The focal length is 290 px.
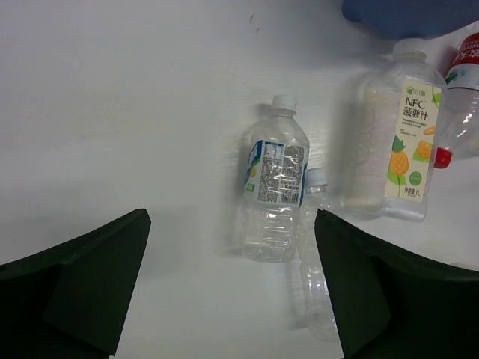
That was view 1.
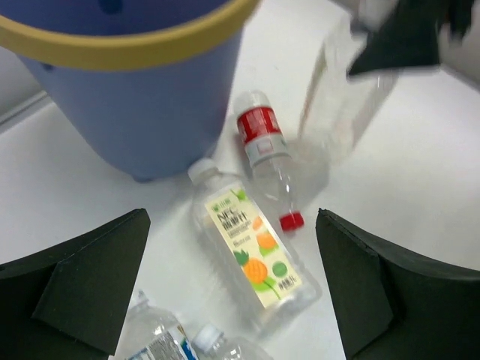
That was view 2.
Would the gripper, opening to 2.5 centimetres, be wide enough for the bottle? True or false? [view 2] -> false
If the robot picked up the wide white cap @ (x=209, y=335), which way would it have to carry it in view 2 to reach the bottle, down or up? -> up
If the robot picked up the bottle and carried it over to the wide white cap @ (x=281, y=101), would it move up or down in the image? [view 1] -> up
